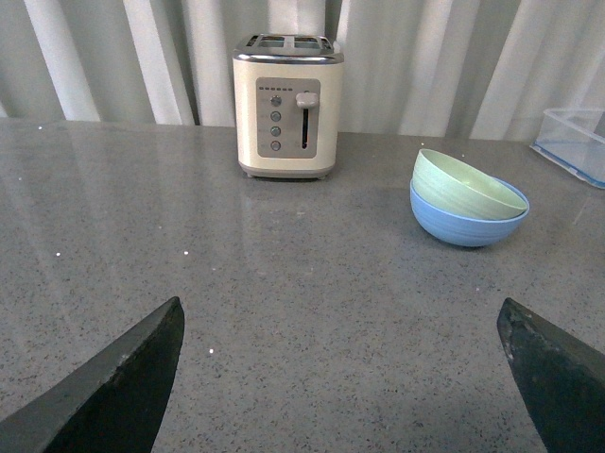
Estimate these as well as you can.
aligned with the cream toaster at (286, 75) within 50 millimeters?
yes
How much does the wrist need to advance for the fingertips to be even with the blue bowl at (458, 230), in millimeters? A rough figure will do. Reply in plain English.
281 millimeters forward.
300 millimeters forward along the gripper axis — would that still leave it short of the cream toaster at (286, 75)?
yes
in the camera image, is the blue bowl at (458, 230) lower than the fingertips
No.
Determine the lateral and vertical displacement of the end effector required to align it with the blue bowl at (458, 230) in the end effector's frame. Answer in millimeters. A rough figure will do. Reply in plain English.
Move the gripper 164 millimeters right and 136 millimeters down.
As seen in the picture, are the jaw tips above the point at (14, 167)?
No.
